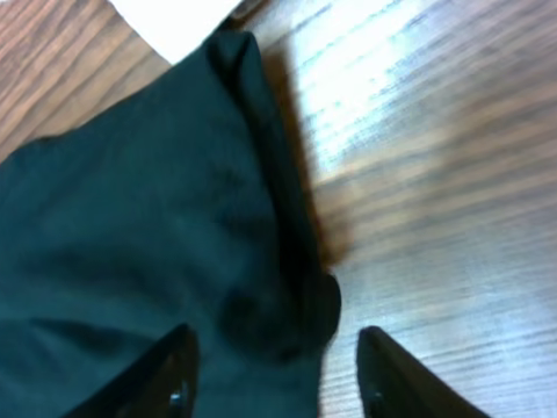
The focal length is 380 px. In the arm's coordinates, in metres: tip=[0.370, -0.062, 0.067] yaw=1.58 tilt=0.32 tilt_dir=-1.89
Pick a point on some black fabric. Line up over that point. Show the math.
Black fabric: at (131, 232)
Where the gripper would land: (327, 237)
Gap right in the image ≈ -0.093 m
Gap up in the image ≈ -0.007 m
Image right, in the arm's axes = (cos(yaw), sin(yaw)) = (cos(1.58), sin(1.58)) = (-0.009, 1.000)
Image up, in the arm's axes = (-sin(yaw), cos(yaw)) = (-1.000, -0.009)
Move = gap right × image right + gap up × image up = -0.093 × (-0.009, 1.000) + (-0.007) × (-1.000, -0.009) = (0.008, -0.093) m
Goal = tip + move = (0.370, -0.062) + (0.008, -0.093) = (0.378, -0.155) m
Distance to move = √(0.008² + (-0.093)²) = 0.093 m
Lined up before moving (within 0.02 m)? 0.093 ≥ 0.02, so no
